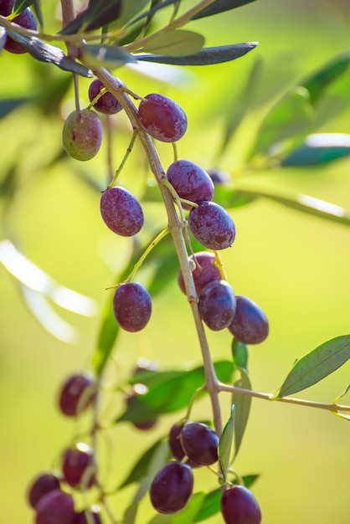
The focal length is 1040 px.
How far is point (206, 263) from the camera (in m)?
0.457
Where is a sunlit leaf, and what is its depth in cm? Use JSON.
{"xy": [203, 55], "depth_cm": 41.5}
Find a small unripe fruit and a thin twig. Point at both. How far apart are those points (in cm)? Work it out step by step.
Small unripe fruit: at (82, 135), depth: about 40.3 cm
Thin twig: at (175, 234), depth: about 39.7 cm
Difference in the image plane: about 5.3 cm
Depth difference = 40.3 - 39.7 = 0.6 cm
Total distance = sqrt(difference in the image plane^2 + depth difference^2) = sqrt(5.3^2 + 0.6^2) = 5.3 cm
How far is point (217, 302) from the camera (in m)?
0.417
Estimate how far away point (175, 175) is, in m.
0.404
